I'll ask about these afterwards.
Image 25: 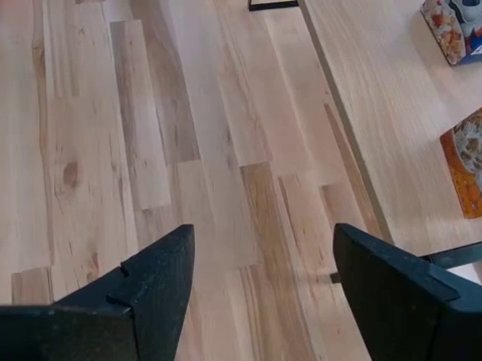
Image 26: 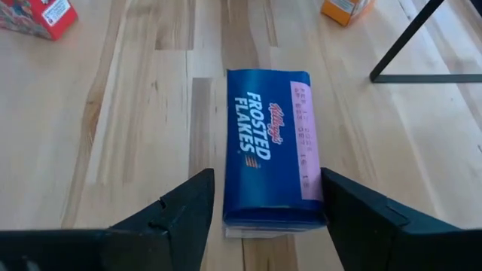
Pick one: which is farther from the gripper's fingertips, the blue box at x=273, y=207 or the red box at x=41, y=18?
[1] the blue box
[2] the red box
[2] the red box

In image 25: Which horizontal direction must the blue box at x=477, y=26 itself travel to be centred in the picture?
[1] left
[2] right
[1] left

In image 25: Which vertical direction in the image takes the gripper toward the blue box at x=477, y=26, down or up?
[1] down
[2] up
[2] up

